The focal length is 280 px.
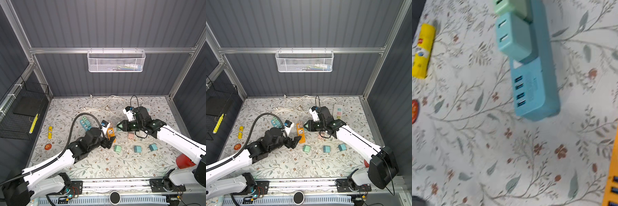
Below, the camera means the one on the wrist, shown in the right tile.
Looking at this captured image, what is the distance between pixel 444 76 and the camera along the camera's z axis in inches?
21.06

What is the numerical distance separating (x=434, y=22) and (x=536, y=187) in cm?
40.5

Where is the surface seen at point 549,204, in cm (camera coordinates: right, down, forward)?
(4.1, 11.2, 31.9)

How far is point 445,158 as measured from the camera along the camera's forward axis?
1.567ft

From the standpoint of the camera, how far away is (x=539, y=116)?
346 mm

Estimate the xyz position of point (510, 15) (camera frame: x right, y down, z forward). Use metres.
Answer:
(-0.002, -0.090, 0.325)

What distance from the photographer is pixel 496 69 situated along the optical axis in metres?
0.44

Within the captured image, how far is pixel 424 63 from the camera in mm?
574

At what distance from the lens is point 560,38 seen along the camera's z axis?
1.201 ft

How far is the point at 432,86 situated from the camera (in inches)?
21.96

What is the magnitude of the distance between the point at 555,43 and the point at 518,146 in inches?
5.35

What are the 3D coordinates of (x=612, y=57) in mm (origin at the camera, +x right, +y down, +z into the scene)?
(111, -48, 306)

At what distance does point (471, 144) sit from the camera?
44.0 centimetres

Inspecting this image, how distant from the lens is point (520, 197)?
0.35m

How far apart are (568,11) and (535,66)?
87 millimetres
